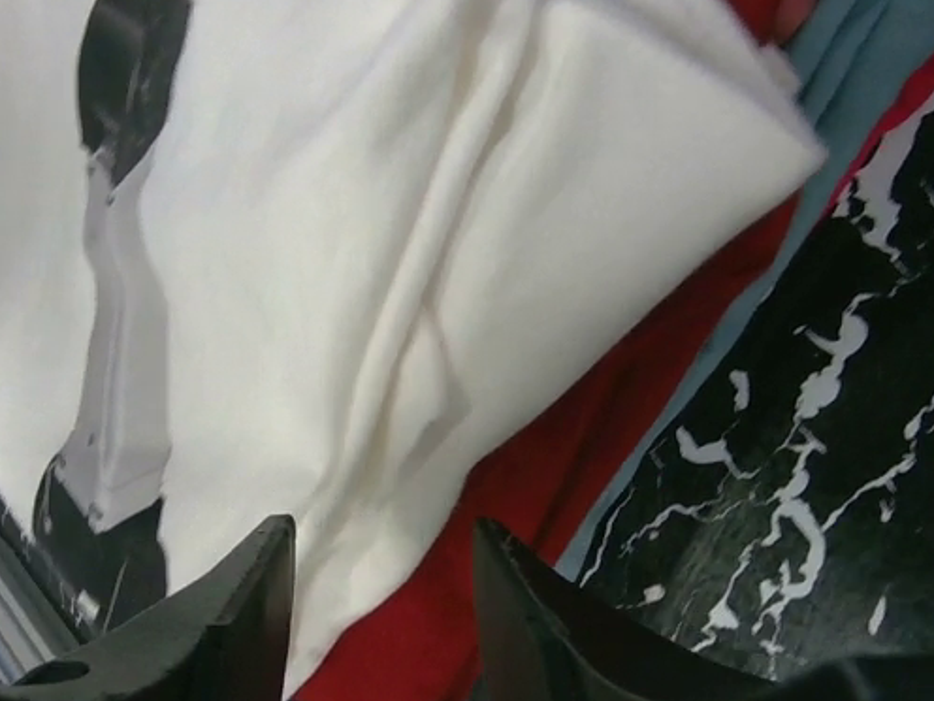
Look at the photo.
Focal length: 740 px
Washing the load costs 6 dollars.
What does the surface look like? Black marble pattern with white veins
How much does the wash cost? The wash costs 6 dollars.
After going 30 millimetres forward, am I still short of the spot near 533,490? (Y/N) N
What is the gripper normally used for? It is used for grasping and holding objects.
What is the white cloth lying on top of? The white cloth is lying on top of a red cloth.
